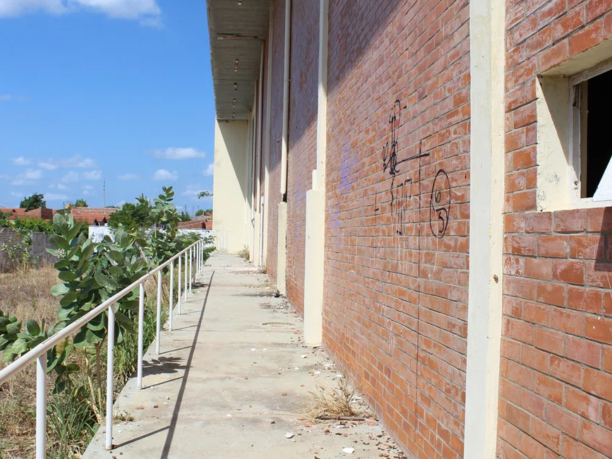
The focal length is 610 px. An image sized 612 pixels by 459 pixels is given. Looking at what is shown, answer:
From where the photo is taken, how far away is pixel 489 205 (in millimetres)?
2717

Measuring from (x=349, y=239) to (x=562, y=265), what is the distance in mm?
3748

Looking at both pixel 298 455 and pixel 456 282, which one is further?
pixel 298 455

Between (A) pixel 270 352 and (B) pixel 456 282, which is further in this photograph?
(A) pixel 270 352

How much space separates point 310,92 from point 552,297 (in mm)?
7278

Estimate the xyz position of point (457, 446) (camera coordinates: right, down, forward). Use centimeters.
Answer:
(76, 110, 312)

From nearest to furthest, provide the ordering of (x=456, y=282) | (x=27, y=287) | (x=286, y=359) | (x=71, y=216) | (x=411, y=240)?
(x=456, y=282), (x=411, y=240), (x=71, y=216), (x=286, y=359), (x=27, y=287)

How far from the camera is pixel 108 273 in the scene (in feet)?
17.6

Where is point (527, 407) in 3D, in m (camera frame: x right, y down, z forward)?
(0.88, 0.71, 2.46)

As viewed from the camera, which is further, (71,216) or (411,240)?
(71,216)

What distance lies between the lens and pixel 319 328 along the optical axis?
24.7 feet

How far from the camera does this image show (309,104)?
919cm

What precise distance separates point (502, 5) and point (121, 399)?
4157 mm

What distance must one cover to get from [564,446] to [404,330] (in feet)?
6.13

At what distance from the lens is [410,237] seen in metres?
4.02

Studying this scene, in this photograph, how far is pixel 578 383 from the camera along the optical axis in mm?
2165

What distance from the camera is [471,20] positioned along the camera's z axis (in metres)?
2.90

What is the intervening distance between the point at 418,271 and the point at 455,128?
983mm

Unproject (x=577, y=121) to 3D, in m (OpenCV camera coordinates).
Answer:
(1.04, -0.42, 2.38)

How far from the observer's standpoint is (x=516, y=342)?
2545mm

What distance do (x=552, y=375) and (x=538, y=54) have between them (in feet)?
4.05

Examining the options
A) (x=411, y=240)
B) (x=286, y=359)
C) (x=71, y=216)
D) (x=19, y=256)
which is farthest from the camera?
(x=19, y=256)

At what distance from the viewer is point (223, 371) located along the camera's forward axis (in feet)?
20.5
